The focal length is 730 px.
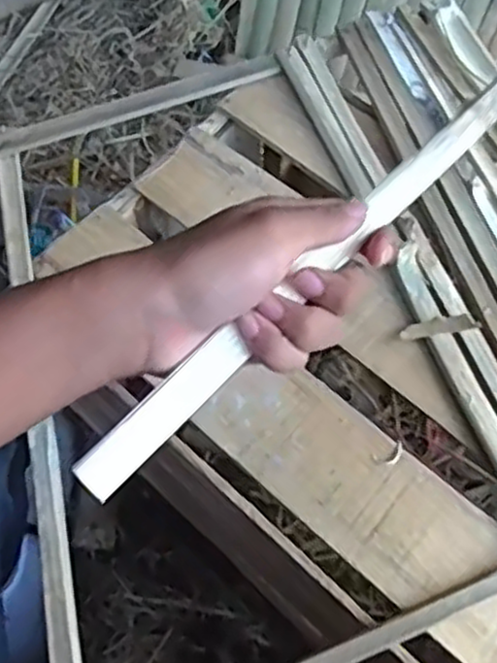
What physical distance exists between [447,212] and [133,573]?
50.0 centimetres

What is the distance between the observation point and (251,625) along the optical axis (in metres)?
0.801

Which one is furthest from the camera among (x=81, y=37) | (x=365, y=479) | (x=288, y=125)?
(x=81, y=37)

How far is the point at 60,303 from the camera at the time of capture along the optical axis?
1.053 ft

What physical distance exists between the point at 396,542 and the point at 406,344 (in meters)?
0.148

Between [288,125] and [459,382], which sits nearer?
[459,382]

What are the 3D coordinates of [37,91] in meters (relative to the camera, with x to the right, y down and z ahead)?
(-0.317, -0.362, 1.064)

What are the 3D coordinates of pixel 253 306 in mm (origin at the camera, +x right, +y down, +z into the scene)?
(2, -13, 337)

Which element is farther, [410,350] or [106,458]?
[410,350]

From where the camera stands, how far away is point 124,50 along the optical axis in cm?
107.1

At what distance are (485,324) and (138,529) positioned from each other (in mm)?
451

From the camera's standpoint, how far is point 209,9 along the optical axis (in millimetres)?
1035

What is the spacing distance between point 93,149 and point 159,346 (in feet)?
2.518

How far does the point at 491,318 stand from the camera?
577 millimetres

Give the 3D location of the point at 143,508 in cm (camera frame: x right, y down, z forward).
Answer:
(-11.7, 19.2, 83.0)

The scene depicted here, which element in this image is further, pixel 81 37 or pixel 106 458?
pixel 81 37

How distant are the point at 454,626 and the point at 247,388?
8.36 inches

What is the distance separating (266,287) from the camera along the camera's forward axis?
0.330 m

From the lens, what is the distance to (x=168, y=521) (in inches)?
32.57

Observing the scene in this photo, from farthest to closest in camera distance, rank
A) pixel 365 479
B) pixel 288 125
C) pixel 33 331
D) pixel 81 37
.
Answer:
pixel 81 37, pixel 288 125, pixel 365 479, pixel 33 331

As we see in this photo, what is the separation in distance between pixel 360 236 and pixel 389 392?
0.579m

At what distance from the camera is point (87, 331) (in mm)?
323

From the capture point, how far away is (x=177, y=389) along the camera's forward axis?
13.21 inches
